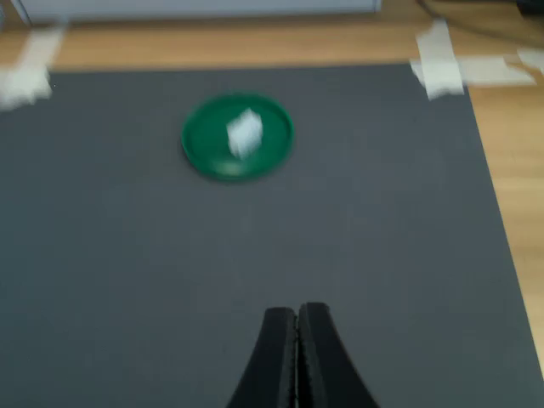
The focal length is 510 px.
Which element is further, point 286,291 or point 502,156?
point 502,156

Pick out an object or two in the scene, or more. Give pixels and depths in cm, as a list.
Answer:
- lid (208, 156): 40.4 cm
- terminal (245, 135): 39.1 cm

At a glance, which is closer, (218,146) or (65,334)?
(65,334)

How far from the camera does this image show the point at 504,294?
0.334 metres

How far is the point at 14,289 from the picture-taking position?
1.138ft

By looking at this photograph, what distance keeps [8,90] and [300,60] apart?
0.259 m

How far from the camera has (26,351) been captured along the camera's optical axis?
12.68 inches

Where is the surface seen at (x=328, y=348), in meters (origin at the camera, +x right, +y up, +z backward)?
(0.010, -0.026, -0.094)

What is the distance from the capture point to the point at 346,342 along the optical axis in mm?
319

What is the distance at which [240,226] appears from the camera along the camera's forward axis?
1.209 ft

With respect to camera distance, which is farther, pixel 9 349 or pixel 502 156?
pixel 502 156

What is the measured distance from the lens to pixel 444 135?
410 mm

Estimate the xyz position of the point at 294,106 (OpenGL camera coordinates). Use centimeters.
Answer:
(1.8, 8.3, -43.4)

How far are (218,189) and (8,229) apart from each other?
152 mm

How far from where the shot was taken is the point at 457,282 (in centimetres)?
33.9

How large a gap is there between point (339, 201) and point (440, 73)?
0.538 feet

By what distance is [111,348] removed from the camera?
32.1 centimetres

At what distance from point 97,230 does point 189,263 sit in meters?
0.074
